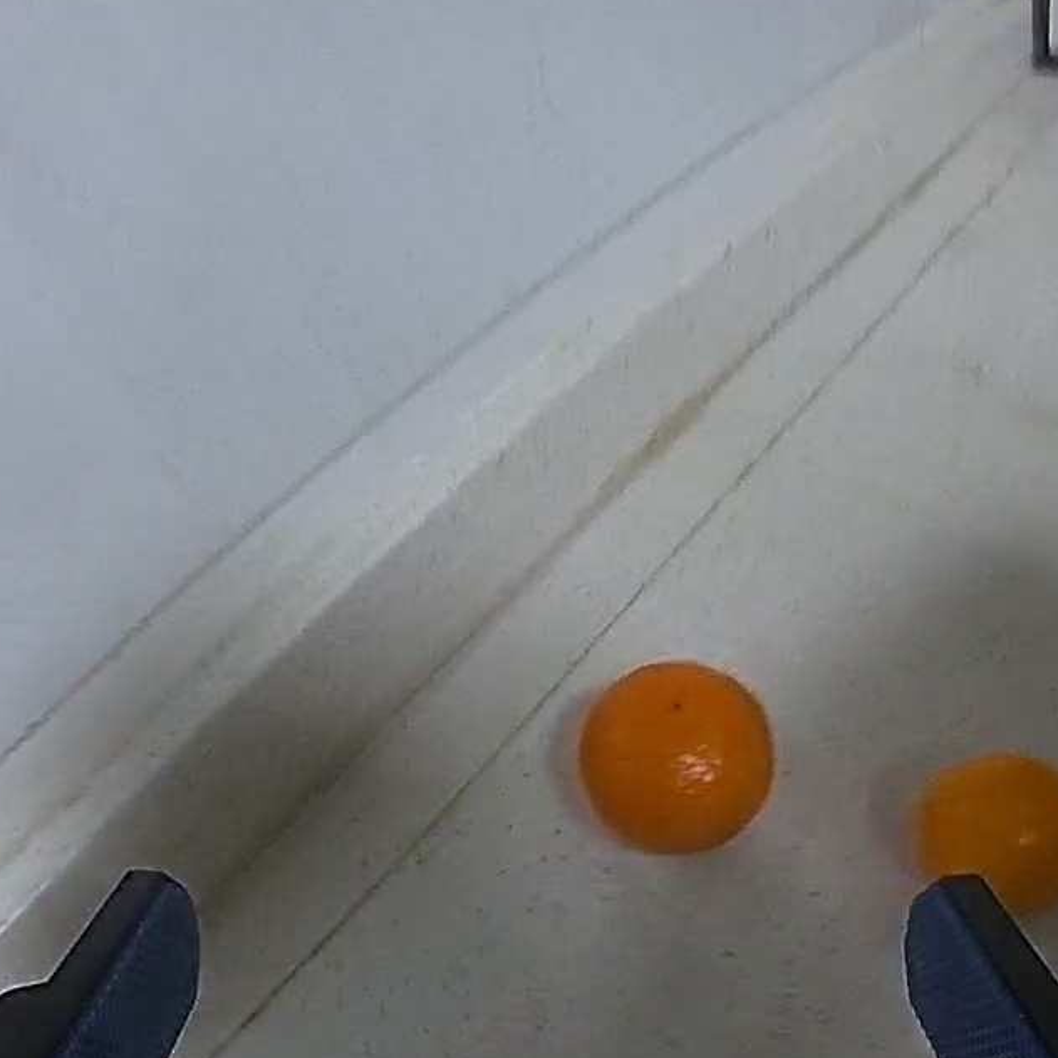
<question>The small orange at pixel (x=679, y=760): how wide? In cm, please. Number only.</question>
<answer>3.9</answer>
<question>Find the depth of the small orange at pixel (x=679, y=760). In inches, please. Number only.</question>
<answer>7.7</answer>
